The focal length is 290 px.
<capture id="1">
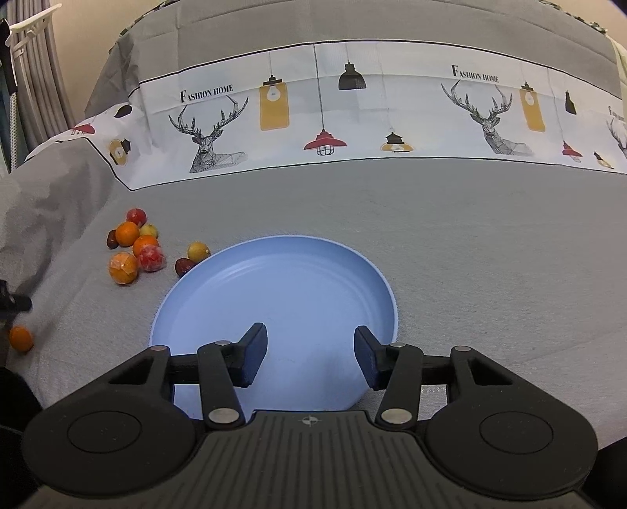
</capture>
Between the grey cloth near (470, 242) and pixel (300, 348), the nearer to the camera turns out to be pixel (300, 348).
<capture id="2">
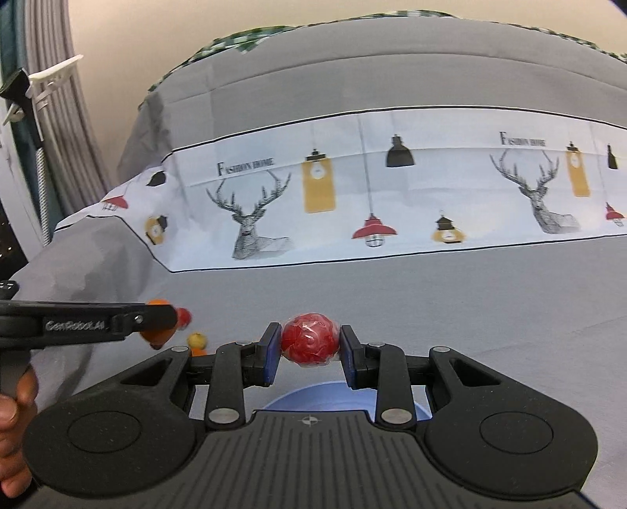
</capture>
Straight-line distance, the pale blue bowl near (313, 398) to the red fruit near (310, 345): 175 millimetres.
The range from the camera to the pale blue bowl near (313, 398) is 274 millimetres.
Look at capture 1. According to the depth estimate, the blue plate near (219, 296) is 268 millimetres from the camera.
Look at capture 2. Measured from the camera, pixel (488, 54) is 434 millimetres away.
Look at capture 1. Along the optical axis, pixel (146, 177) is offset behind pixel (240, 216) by 162 millimetres.
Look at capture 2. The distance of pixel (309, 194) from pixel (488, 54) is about 522 millimetres.
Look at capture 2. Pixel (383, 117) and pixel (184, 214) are 486 millimetres apart.
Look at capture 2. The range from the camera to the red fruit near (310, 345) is 130 millimetres.
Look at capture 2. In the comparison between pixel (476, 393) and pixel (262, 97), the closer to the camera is pixel (476, 393).
